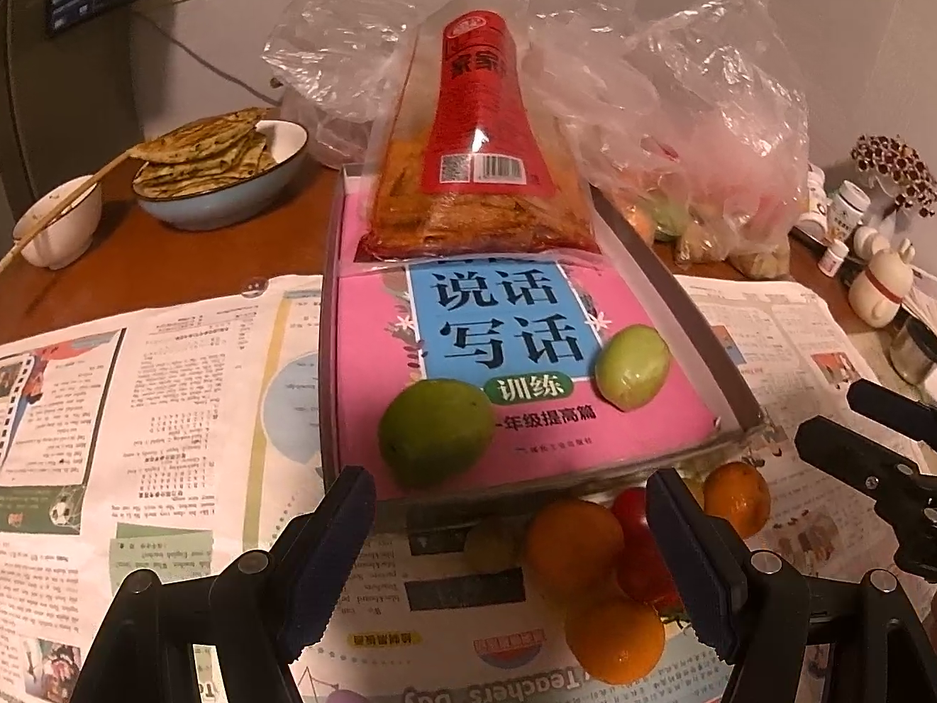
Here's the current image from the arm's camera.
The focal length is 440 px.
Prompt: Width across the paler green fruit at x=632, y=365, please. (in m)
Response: approximately 0.038 meters

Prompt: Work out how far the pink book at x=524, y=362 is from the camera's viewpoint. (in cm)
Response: approximately 25.4 centimeters

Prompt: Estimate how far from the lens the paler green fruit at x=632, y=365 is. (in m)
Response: approximately 0.222 meters

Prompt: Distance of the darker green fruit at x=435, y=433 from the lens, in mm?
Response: approximately 171 millimeters

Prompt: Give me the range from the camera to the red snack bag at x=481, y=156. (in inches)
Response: approximately 10.8 inches

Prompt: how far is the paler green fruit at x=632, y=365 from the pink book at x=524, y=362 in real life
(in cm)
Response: approximately 6.4 centimeters

